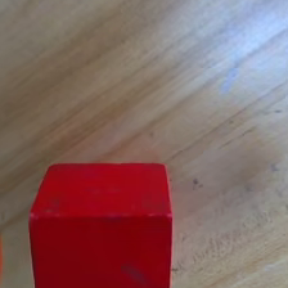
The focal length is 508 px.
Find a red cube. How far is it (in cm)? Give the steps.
Position in the image: (102, 243)
Edge pixels: (31, 247), (171, 247)
Size in pixels = 171 - 31 = 140 px
Physical size ≈ 3.9 cm
Depth = focal length · physical size / size in pixels = 508 · 3.9 / 140 = 14.2 cm
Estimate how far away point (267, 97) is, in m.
0.162
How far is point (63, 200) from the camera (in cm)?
14.6
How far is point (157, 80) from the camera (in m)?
0.161
